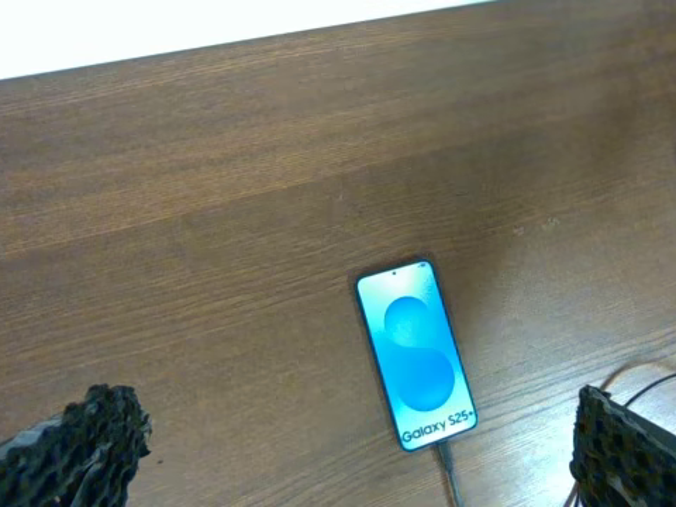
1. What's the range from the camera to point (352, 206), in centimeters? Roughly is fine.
Somewhere near 43 centimeters.
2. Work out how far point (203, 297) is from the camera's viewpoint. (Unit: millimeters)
About 397 millimeters.
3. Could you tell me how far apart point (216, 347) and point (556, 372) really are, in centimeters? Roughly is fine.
Roughly 32 centimeters.
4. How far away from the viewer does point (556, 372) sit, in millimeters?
Somewhere near 434 millimeters.
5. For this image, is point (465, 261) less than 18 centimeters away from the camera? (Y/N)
N
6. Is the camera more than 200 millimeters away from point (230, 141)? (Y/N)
Y
